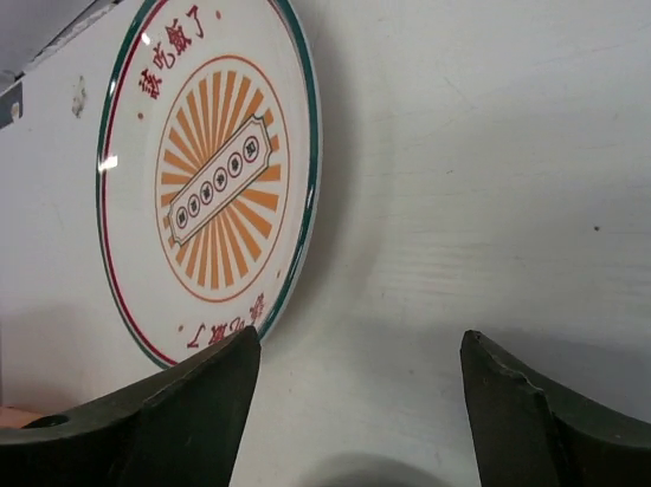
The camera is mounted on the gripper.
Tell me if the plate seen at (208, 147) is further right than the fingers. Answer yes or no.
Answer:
no
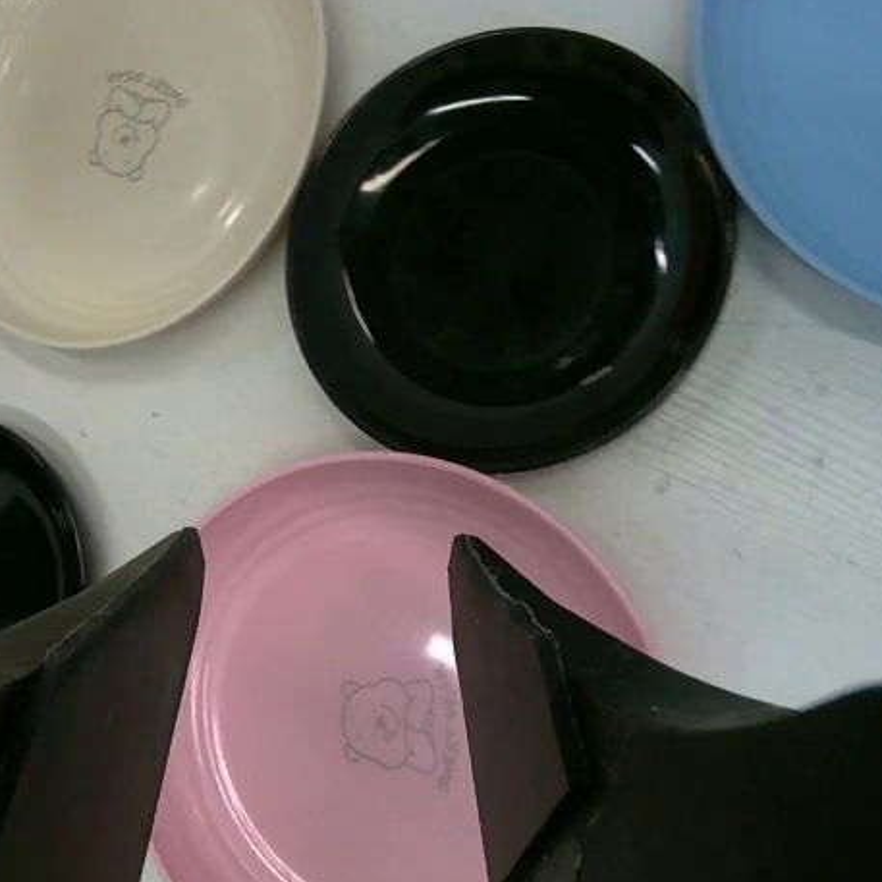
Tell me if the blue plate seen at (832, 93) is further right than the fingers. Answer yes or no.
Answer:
yes
